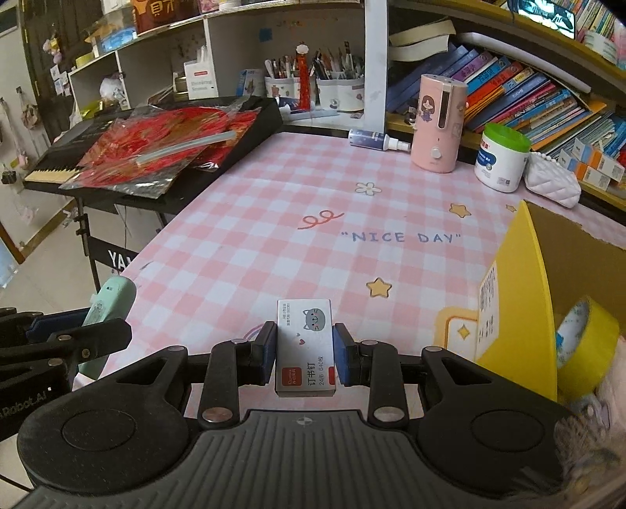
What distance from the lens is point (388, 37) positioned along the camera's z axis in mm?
407

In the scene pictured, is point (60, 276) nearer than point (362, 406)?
No

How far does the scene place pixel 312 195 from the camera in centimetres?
42.7

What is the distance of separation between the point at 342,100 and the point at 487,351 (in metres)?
0.69

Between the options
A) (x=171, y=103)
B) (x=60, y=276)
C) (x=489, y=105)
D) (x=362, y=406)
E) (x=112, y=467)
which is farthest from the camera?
(x=60, y=276)

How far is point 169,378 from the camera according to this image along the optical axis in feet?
0.22

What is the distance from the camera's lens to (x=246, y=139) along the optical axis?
0.53 meters

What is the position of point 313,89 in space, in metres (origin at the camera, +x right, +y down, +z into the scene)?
(0.033, -0.467, 0.705)

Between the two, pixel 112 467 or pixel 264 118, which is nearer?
pixel 112 467

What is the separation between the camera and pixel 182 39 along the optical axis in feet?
2.61

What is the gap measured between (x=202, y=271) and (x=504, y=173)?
497 mm

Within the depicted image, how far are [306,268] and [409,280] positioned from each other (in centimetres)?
11.5

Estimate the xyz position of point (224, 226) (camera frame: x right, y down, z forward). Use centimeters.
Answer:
(-10.5, -4.5, 38.6)

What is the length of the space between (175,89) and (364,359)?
1.12 metres

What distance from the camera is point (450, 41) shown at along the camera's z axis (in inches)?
17.15

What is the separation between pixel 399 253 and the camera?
334 millimetres

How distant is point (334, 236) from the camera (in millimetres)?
359

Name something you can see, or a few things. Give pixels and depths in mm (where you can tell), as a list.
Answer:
- yellow tape roll (587, 337)
- white quilted pouch (552, 184)
- pink humidifier (438, 125): 410 mm
- spray bottle (376, 139): 520 mm
- white staple box (305, 345): 130 mm
- yellow cardboard box (520, 290): 169 mm
